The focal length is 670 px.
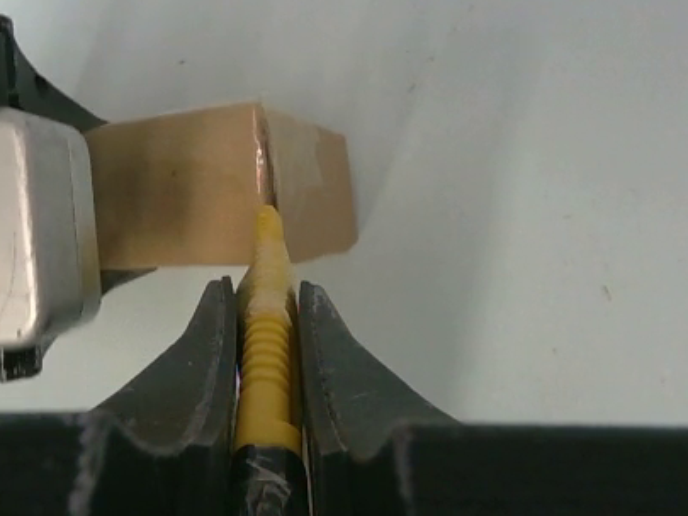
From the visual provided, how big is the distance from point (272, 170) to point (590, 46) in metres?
0.155

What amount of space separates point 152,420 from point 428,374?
0.680 ft

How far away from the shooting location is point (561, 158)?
27.6cm

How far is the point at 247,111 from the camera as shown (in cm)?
21.1

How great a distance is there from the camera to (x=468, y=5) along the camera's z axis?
302 millimetres

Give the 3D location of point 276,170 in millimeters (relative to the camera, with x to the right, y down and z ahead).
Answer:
(-22, -29, 215)

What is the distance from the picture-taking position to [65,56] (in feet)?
1.205

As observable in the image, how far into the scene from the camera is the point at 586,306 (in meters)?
0.262

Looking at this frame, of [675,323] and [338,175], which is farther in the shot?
[338,175]

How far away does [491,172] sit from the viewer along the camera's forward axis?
0.929 feet

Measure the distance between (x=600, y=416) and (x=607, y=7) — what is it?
166 millimetres

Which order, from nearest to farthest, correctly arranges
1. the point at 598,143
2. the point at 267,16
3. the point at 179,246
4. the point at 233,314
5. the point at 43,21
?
the point at 233,314 < the point at 179,246 < the point at 598,143 < the point at 267,16 < the point at 43,21

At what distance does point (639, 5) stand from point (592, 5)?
1.8cm

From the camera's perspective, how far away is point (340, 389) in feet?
0.290

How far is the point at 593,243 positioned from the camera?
26.6cm

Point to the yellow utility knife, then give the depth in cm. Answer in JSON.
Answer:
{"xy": [267, 355], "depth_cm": 11.2}

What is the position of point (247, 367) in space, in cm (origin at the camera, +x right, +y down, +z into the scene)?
(-1.6, 1.8, 11.0)

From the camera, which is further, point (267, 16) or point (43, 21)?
point (43, 21)
